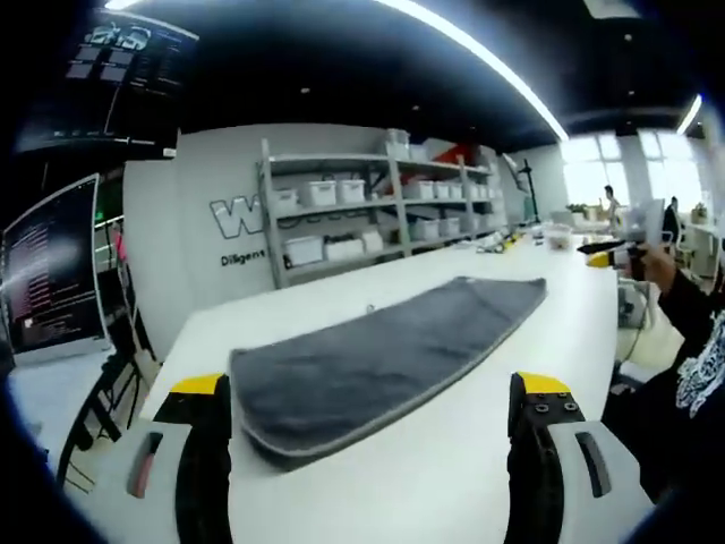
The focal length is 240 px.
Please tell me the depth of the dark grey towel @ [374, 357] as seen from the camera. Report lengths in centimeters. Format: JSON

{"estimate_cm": 37.9}

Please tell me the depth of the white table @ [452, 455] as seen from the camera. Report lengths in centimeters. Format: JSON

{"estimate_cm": 16.7}

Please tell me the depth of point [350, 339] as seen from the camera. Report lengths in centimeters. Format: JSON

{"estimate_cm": 46.1}

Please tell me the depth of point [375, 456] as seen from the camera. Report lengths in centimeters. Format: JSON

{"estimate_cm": 18.5}

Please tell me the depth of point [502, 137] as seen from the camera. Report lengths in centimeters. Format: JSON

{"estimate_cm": 420.7}

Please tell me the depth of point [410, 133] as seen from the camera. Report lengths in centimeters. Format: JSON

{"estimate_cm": 373.7}

